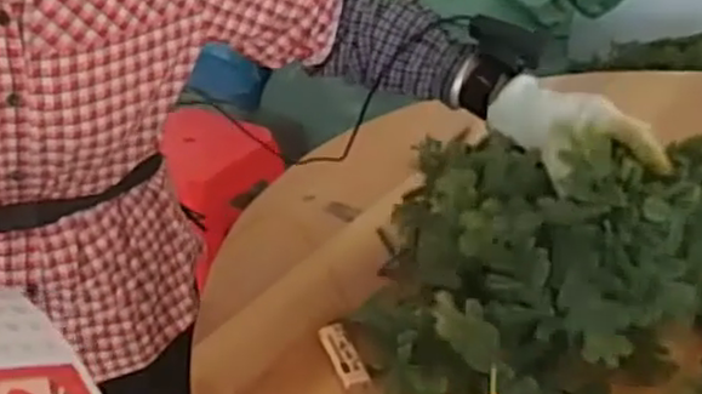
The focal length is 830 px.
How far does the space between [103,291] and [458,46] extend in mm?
406

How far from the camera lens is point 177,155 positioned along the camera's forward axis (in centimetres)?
172.7

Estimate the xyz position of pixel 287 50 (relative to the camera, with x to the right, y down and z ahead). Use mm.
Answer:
(-62, -143, 810)

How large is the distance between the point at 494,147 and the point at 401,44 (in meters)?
0.132

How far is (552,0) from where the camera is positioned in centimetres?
175.9

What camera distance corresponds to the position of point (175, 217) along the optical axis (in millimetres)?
837

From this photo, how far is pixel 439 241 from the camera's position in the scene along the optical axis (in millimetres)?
737

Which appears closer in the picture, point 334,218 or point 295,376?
point 295,376

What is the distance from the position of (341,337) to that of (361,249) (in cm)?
19.7

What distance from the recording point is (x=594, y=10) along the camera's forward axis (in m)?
1.798

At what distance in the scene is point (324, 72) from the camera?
0.840m

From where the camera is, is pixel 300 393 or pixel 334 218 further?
pixel 334 218

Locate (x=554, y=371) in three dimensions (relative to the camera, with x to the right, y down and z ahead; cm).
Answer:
(16.0, 13.9, 69.0)

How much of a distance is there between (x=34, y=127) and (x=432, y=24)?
1.227 ft

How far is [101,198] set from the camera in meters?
0.772

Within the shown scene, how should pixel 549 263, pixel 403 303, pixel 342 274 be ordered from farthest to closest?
pixel 342 274
pixel 403 303
pixel 549 263

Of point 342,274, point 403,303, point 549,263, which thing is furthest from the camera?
point 342,274

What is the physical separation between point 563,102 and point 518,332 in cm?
19.8

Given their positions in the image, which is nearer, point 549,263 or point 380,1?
point 549,263

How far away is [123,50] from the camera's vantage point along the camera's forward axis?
0.671 m

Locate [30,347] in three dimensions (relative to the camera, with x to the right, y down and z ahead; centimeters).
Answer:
(-20.4, 9.6, 51.7)

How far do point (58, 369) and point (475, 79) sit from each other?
0.441 meters

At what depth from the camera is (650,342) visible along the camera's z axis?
727 millimetres
